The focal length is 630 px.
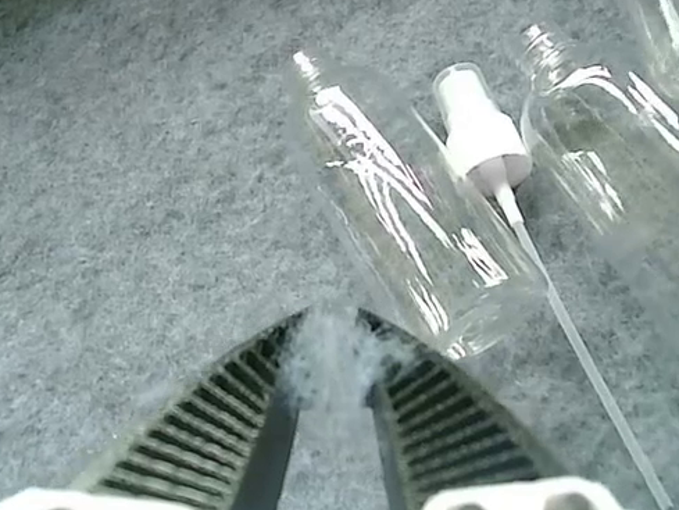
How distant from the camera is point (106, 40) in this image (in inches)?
11.29

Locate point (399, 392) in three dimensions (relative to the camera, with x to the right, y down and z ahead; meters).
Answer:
(0.010, 0.023, 0.109)

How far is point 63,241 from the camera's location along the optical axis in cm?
24.9

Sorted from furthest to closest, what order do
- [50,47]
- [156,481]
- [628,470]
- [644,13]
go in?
[50,47] > [644,13] > [628,470] > [156,481]

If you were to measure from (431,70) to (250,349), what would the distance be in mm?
148

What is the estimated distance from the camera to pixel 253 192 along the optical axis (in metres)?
0.23

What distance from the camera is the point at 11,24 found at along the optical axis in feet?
1.03

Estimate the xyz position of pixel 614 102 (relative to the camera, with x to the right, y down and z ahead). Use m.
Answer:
(0.090, -0.050, 0.204)

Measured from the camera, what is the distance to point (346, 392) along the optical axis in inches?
4.58

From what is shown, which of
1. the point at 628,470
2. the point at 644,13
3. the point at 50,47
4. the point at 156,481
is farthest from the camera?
the point at 50,47

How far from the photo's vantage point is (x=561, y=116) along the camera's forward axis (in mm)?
207

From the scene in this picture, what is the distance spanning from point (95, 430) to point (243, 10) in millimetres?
179

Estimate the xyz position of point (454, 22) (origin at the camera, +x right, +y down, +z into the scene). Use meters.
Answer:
(0.044, -0.088, 0.235)

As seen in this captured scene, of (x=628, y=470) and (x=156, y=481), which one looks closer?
(x=156, y=481)

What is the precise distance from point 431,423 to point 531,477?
0.02 metres

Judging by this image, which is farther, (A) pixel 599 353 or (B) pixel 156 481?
(A) pixel 599 353

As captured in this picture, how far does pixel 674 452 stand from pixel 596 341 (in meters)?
0.03

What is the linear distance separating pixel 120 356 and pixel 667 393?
0.563ft

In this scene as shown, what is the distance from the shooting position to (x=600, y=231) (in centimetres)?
19.0

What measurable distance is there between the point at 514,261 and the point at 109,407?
0.466 ft

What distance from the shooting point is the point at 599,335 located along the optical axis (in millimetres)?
179

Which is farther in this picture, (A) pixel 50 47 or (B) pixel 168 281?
(A) pixel 50 47

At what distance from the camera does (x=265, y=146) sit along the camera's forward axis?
0.779 ft
